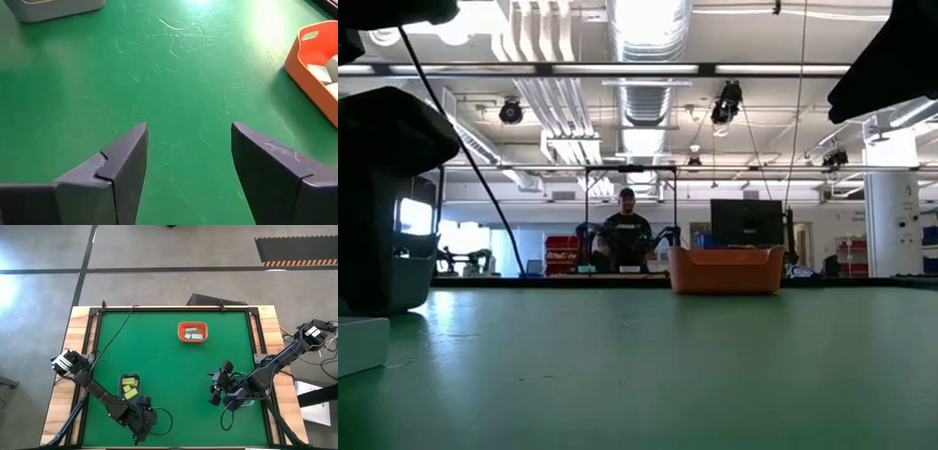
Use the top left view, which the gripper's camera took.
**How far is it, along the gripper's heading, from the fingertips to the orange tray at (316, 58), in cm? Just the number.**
26.0

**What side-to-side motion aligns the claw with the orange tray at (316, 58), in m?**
right 0.211

